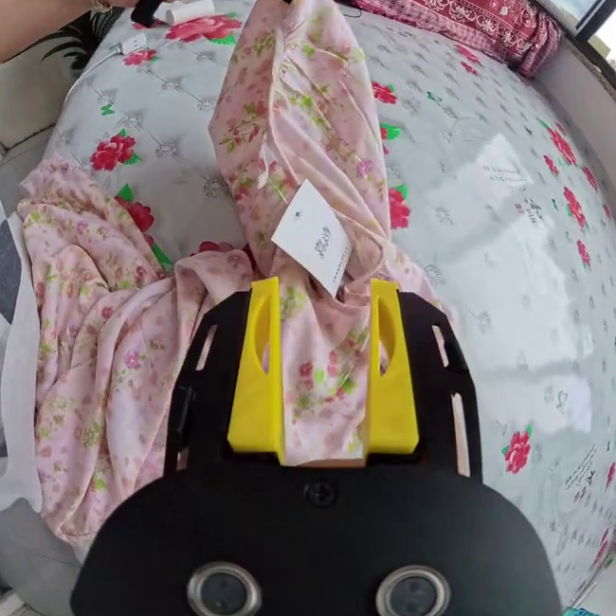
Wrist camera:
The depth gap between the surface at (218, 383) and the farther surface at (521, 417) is 28.0 cm.
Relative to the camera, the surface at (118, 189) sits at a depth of 30.6 cm.
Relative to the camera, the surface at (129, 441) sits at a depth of 22.4 cm.
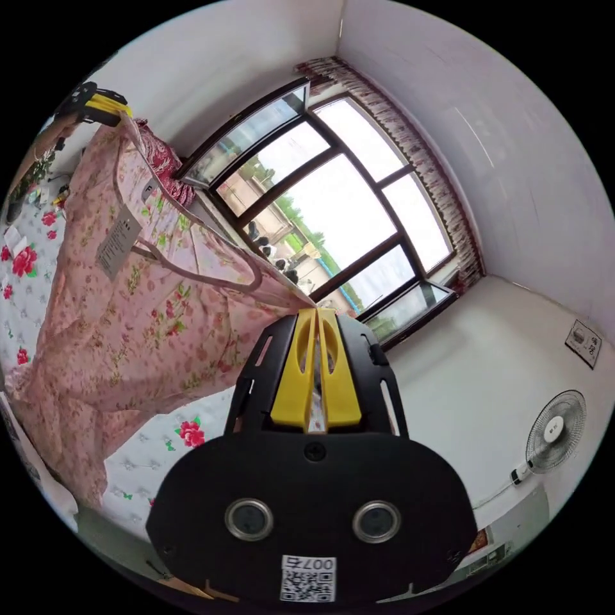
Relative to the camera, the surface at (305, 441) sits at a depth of 4.7 cm.
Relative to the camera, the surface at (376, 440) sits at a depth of 4.6 cm.
